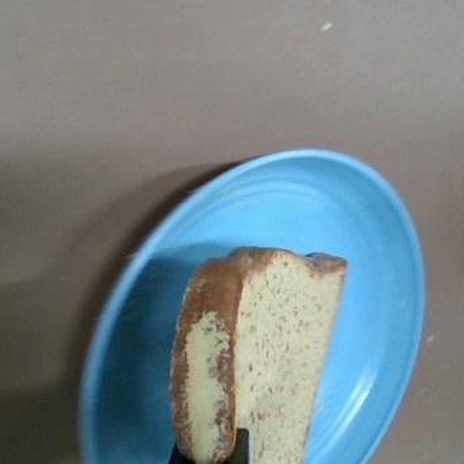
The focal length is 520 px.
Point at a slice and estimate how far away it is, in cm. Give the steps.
Location: (259, 307)
Opposite edges: (225, 457), (272, 248)
Apparent size = √((272 - 225)² + (457 - 248)²) = 214 px
Physical size ≈ 6.5 cm
Depth = focal length · physical size / apparent size = 520 · 6.5 / 214 = 15.8 cm
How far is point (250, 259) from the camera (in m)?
0.161
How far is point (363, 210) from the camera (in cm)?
26.3
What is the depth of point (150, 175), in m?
0.207
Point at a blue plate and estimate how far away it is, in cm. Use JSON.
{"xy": [303, 203], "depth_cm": 24.6}
